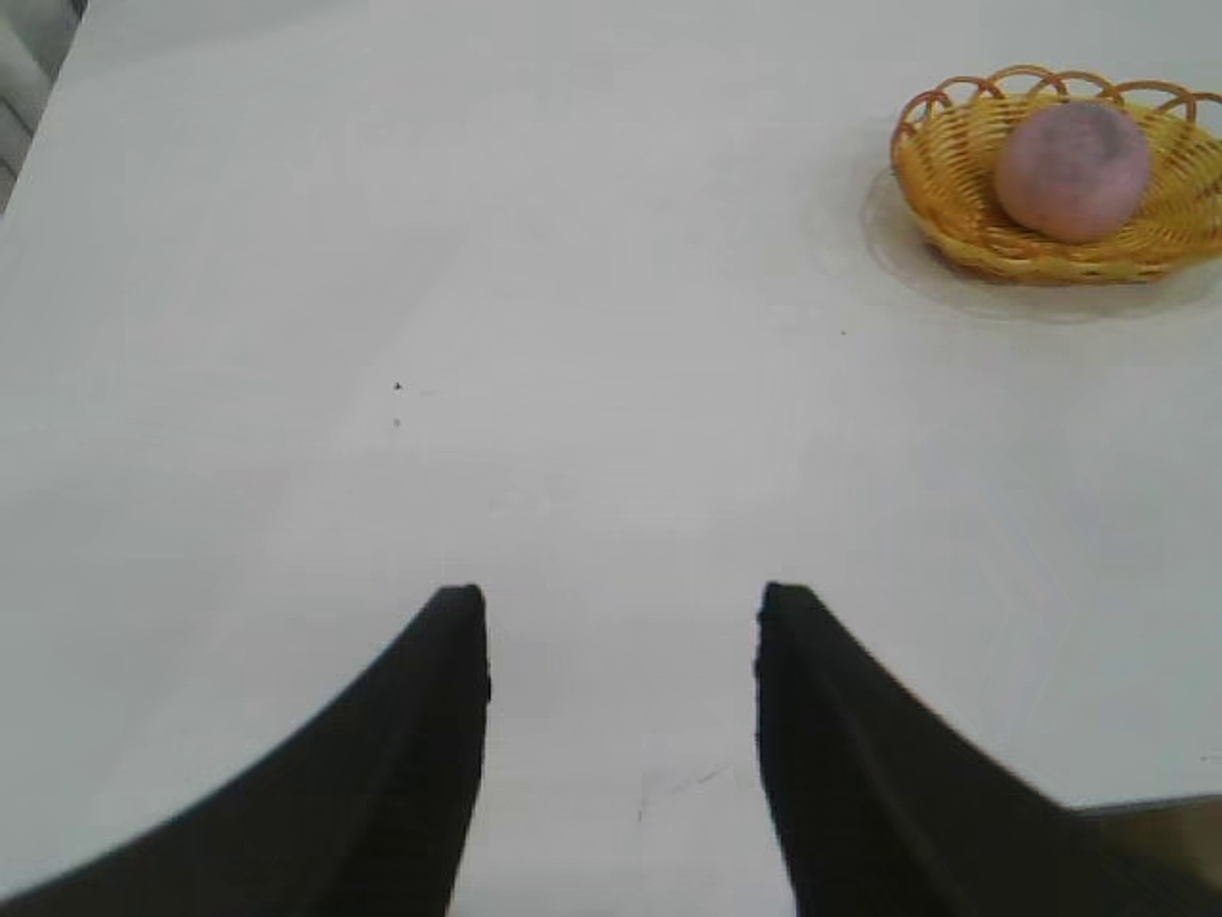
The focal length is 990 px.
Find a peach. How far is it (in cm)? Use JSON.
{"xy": [1070, 170], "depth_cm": 42.3}
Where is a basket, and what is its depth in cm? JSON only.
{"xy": [955, 191], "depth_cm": 46.3}
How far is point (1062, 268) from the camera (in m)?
0.397
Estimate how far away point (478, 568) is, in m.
0.362
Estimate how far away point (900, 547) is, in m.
0.368
